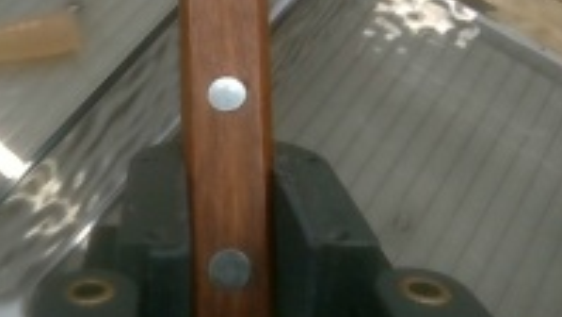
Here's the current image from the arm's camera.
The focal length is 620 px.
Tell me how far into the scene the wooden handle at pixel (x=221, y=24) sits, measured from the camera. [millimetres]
95 mm
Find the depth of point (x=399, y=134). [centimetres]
28.8 cm
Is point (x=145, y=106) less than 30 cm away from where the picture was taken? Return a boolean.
true
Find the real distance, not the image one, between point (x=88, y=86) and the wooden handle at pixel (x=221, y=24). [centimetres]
18.9 cm
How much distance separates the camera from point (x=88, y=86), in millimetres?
267 mm
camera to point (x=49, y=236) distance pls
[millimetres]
211 mm
